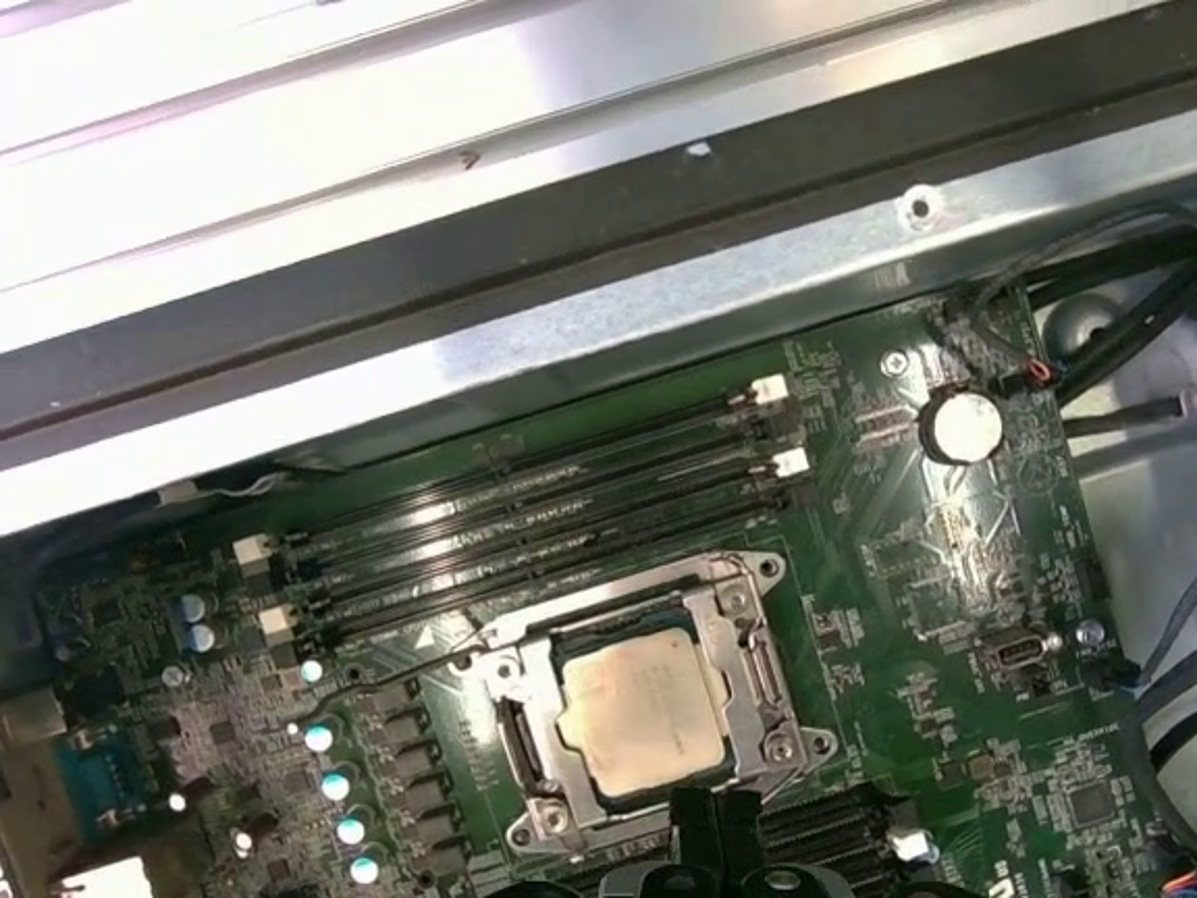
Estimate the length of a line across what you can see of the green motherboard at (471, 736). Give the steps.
Real size ≈ 30.6 cm
Edges: (79, 813), (1107, 613)
Size in the image = √((1107 - 79)² + (813 - 613)²) = 1047 px
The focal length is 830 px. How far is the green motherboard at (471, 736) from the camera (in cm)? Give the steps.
Depth = focal length · real size / size in the image = 830 · 30.6 / 1047 = 24.3 cm
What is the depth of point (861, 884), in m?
0.245
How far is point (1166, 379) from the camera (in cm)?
26.0
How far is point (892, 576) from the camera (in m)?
0.245
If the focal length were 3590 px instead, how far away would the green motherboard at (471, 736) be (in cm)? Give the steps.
Depth = focal length · real size / size in the image = 3590 · 30.6 / 1047 = 104.9 cm
